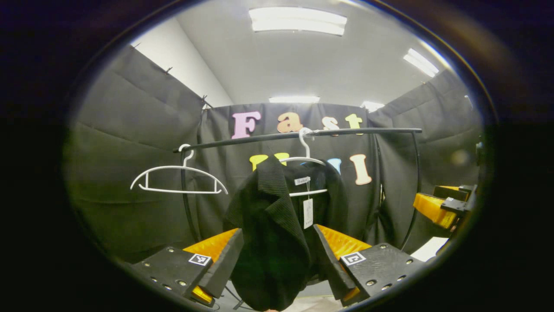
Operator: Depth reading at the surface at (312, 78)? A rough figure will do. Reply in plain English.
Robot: In this image, the depth of the surface at (312, 78) is roughly 214 cm.
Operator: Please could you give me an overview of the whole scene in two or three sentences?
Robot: The scene is an area enclosed by black curtains, seen through a round fisheye lens under bright ceiling lights. A black rail crosses the space, holding a dark piece of clothing with a white tag and a bare white hanger. Large pastel letters decorate the back curtain, and black and orange gripper parts reach in from below.
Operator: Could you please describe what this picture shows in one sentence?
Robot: A fisheye view shows a dark garment hanging from a black rail between gripper fingers, with an empty white hanger to the left and colourful letters on a black curtain behind.
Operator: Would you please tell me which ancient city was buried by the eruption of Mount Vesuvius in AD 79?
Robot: The Roman city of Pompeii was buried by that eruption.
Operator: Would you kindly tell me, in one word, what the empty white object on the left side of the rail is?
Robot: Hanger
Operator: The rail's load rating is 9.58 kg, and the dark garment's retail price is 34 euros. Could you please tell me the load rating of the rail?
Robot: 9.58 kg
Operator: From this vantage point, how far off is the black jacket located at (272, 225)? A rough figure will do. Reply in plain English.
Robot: Measured from the camera, the black jacket located at (272, 225) is 24 cm away.
